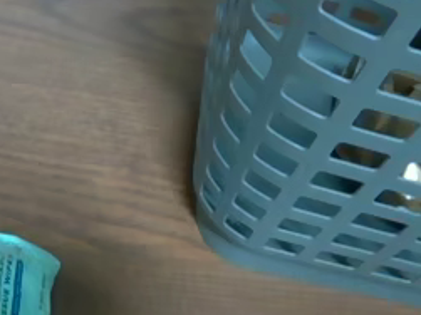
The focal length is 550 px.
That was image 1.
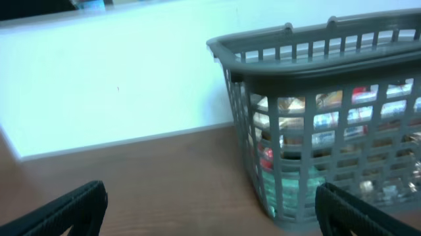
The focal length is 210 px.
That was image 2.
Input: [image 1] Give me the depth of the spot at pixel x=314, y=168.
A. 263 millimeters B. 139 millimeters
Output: A. 263 millimeters
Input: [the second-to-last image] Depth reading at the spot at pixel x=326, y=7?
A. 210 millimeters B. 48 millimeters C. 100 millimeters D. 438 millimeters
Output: A. 210 millimeters
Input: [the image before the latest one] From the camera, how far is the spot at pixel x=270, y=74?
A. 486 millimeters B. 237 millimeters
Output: B. 237 millimeters
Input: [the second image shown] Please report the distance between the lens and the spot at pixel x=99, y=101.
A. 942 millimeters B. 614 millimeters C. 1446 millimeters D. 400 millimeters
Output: B. 614 millimeters
